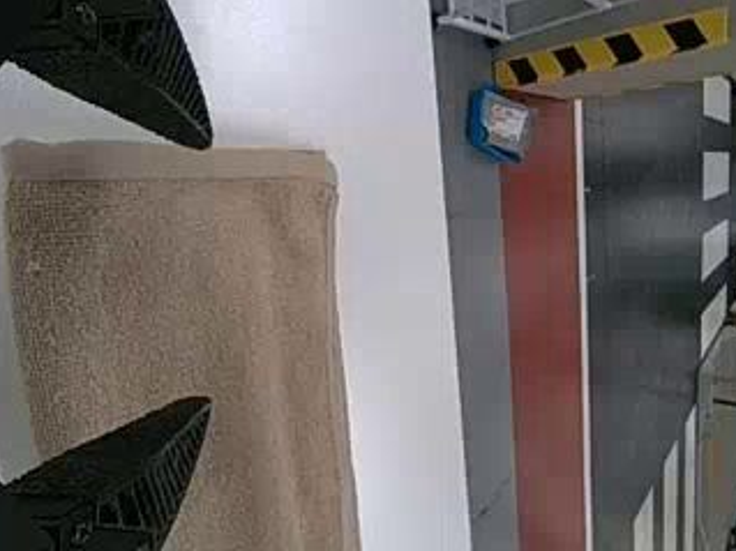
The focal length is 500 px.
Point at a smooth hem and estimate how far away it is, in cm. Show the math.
Location: (167, 162)
Opposite edges: (5, 160), (330, 165)
Size in pixels = √((330 - 5)² + (165 - 160)²) = 325 px
Physical size ≈ 15.7 cm
Depth = focal length × physical size / size in pixels = 500 × 15.7 / 325 = 24.2 cm
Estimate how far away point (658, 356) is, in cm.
430.8
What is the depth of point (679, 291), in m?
4.844
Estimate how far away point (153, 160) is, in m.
0.229
